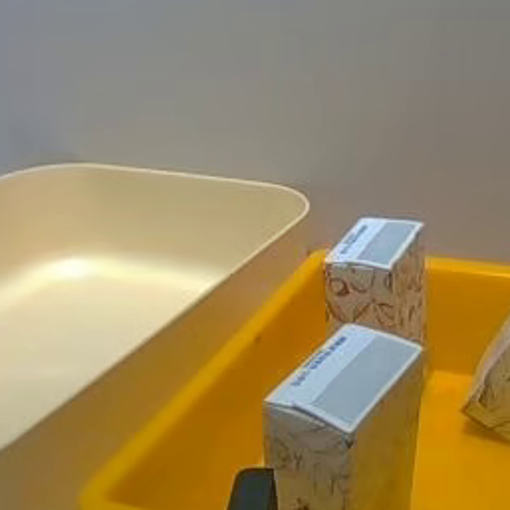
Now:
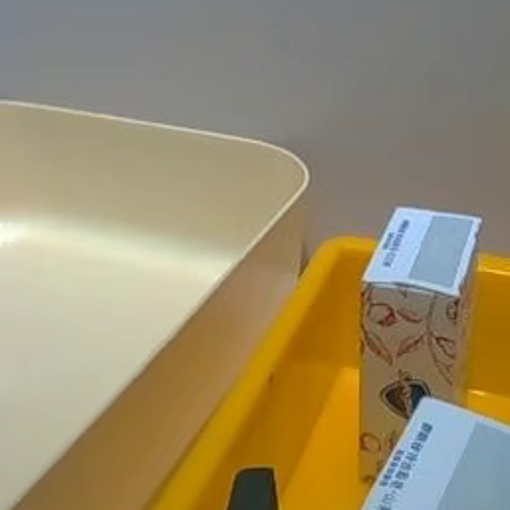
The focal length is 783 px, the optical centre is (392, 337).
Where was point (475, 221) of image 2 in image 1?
[418, 224]
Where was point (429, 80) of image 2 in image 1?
[400, 129]
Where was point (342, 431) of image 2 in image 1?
hidden
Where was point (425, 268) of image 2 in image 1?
[371, 253]
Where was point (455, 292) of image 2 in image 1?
[389, 267]
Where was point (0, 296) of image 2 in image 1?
[74, 312]
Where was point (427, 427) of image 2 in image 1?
[343, 339]
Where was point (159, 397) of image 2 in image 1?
[178, 353]
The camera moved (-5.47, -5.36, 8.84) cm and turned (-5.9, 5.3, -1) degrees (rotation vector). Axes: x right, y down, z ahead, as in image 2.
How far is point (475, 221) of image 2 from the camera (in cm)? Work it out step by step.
Match in image 1: (418, 224)
Lens distortion: small
Corrected for the turn = (418, 224) rotated by (5.9, -5.3, 1) degrees = (348, 140)
Disparity in x = 348 - 475 = -127 px
Pixels from centre = 348 - 392 = -44 px
Depth = (focal length · move right - pixels from centre · move ahead) / disparity = (783 · (-5.47) - (-44) · 8.84) / (-127) = (-4283.01 - (-388.96)) / (-127) = -3894.05 / (-127) = 30.7 cm
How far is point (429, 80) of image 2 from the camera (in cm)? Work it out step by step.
Match in image 1: (400, 129)
Lens distortion: small
Corrected for the turn = (400, 129) rotated by (5.9, -5.3, 1) degrees = (331, 39)
Disparity in x = 331 - 429 = -98 px
Pixels from centre = 331 - 392 = -61 px
Depth = (focal length · move right - pixels from centre · move ahead) / disparity = (783 · (-5.47) - (-61) · 8.84) / (-98) = (-4283.01 - (-539.24)) / (-98) = -3743.77 / (-98) = 38.2 cm
